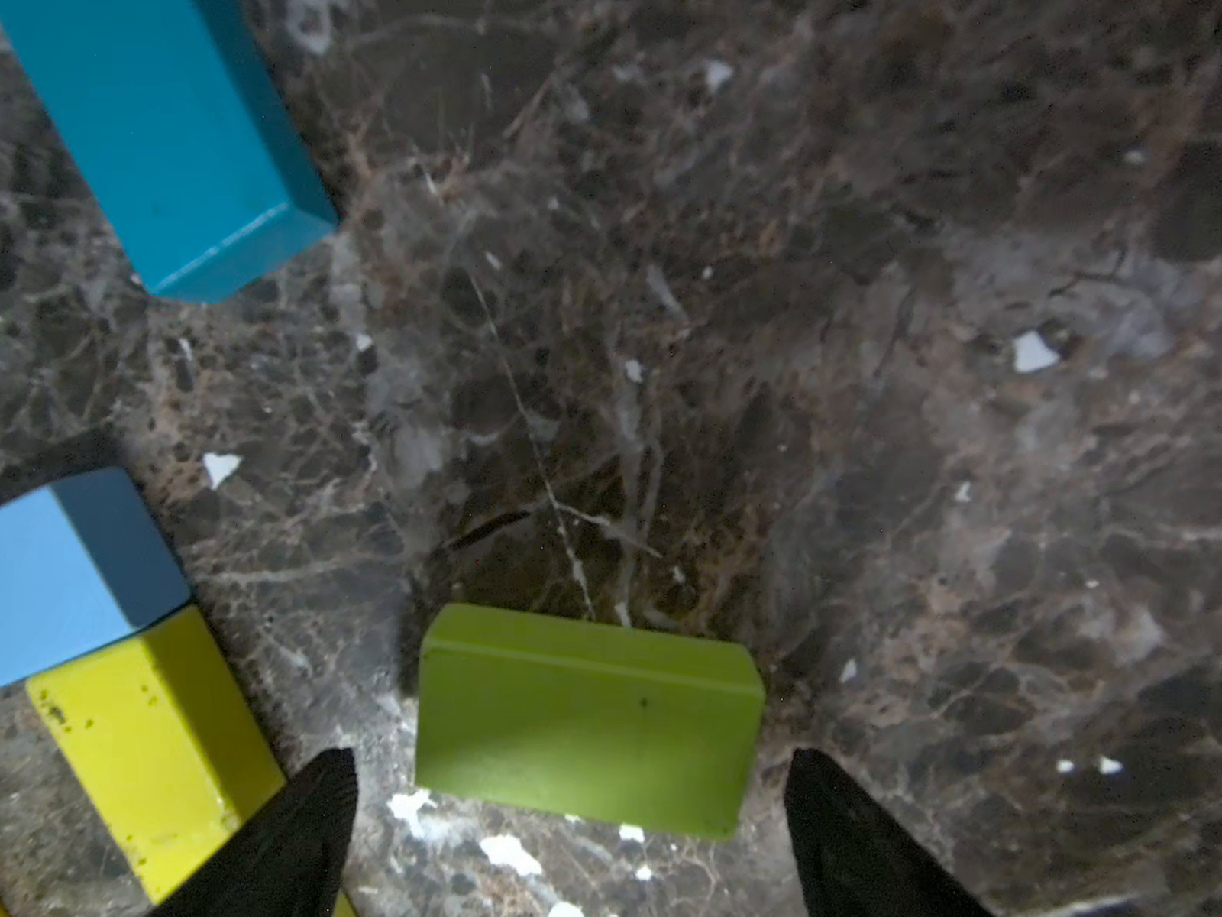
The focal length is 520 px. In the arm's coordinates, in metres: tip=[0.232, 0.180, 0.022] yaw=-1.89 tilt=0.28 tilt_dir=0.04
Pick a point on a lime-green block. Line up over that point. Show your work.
Lime-green block: pixel (588, 715)
Going straight down, the gripper lands at: (571, 765)
Gap right in the image ≈ 0.004 m
Gap up in the image ≈ 0.012 m
Image right, in the arm's axes = (cos(yaw), sin(yaw)) = (cos(-1.89), sin(-1.89)) = (-0.314, -0.949)
Image up, in the arm's axes = (-sin(yaw), cos(yaw)) = (0.949, -0.314)
Move = gap right × image right + gap up × image up = 0.004 × (-0.314, -0.949) + 0.012 × (0.949, -0.314) = (0.010, -0.008) m
Goal = tip + move = (0.232, 0.180) + (0.010, -0.008) = (0.242, 0.172) m
Distance to move = √(0.010² + (-0.008)²) = 0.013 m
Already lined up (within 0.02 m)? 0.013 < 0.02, so yes
